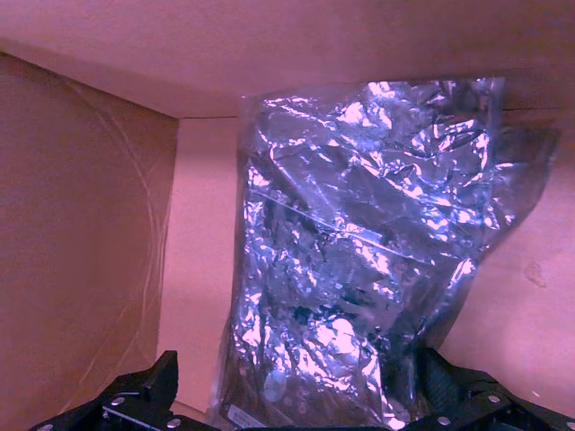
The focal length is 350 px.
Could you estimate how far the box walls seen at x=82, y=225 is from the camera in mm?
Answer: approximately 229 mm
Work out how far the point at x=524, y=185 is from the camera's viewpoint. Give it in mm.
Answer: approximately 187 mm
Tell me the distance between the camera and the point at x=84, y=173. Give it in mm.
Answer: approximately 226 mm
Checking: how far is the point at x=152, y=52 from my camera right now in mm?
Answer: approximately 161 mm
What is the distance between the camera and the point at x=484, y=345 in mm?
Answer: approximately 199 mm
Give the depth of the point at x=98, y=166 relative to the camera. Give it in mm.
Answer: approximately 234 mm
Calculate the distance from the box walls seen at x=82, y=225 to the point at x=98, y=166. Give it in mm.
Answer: approximately 40 mm
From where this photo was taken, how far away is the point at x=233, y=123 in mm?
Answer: approximately 261 mm
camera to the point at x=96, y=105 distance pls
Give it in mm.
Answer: approximately 226 mm
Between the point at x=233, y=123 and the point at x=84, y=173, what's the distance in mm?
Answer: approximately 105 mm
